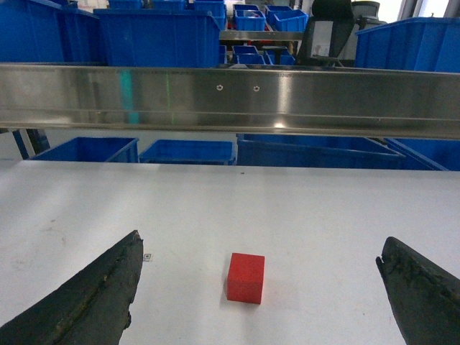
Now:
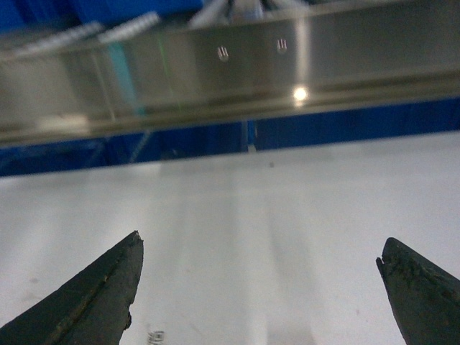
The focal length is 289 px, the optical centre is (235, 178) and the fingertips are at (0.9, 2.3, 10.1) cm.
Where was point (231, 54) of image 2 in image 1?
[225, 89]
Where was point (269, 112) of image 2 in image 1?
[250, 132]
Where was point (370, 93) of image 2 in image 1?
[336, 129]
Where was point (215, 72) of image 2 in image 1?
[208, 99]
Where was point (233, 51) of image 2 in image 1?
[226, 88]
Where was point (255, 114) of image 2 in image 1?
[238, 132]
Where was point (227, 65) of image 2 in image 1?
[221, 96]
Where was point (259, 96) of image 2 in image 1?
[245, 120]
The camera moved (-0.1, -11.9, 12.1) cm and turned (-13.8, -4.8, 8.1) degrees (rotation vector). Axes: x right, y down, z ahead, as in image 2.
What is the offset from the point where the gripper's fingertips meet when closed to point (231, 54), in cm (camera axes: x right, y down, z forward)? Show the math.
Same point in image 1: (225, 89)
Lens distortion: small
With the camera's turn undone = (225, 89) rotated by (13.8, 4.8, -8.1) degrees = (230, 6)
Shift in y = 6 − 54 = -48 px
Pixels from centre = 6 − 178 = -172 px
Depth = (focal length × move down − pixels from centre × move ahead) / shift = (289 × (-11.9) − (-172) × 12.1) / (-48) = (-3439.1 − (-2081.2)) / (-48) = -1357.9 / (-48) = 28.3 cm
Right of the camera = (x − centre x) × depth / focal length = (231 − 235) × 28.3 / 289 = -0.4 cm
Down from the camera = (y − centre y) × depth / focal length = (54 − 178) × 28.3 / 289 = -12.1 cm
From the fingertips = (right, down, depth) − fingertips = (-0.4, -12.1, 28.3) − (0.9, 2.3, 10.1) = (-1.3, -14.4, 18.2) cm
Is that point where the fingertips would close? no
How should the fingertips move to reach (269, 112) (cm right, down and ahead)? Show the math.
Same point in image 1: (250, 132)
Lens distortion: small
With the camera's turn undone = (250, 132) rotated by (13.8, 4.8, -8.1) degrees = (264, 52)
Shift in y = 52 − 112 = -60 px
Pixels from centre = 52 − 178 = -126 px
Depth = (focal length × move down − pixels from centre × move ahead) / shift = (289 × (-11.9) − (-126) × 12.1) / (-60) = (-3439.1 − (-1524.6)) / (-60) = -1914.5 / (-60) = 31.9 cm
Right of the camera = (x − centre x) × depth / focal length = (269 − 235) × 31.9 / 289 = 3.8 cm
Down from the camera = (y − centre y) × depth / focal length = (112 − 178) × 31.9 / 289 = -7.3 cm
From the fingertips = (right, down, depth) − fingertips = (3.8, -7.3, 31.9) − (0.9, 2.3, 10.1) = (2.9, -9.6, 21.8) cm
Is that point where the fingertips would close? no
